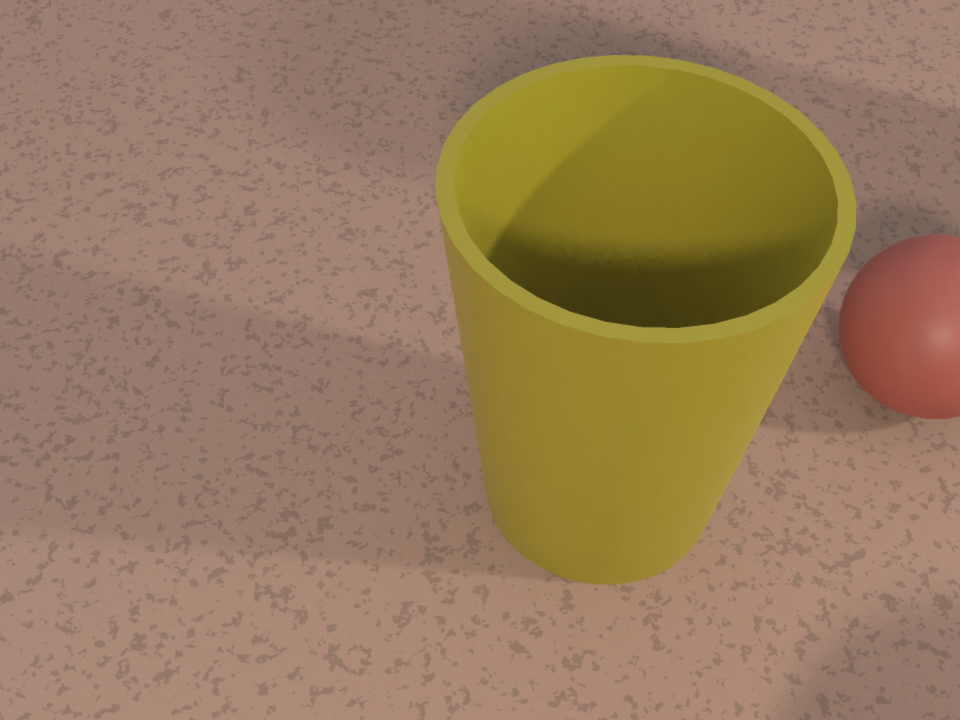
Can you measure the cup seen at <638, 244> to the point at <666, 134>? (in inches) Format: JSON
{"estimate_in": 1.0}
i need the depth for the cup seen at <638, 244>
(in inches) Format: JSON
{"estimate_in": 10.6}
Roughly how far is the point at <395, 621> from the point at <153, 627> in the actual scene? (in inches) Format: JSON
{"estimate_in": 1.9}
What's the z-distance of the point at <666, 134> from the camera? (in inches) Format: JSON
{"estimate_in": 9.9}
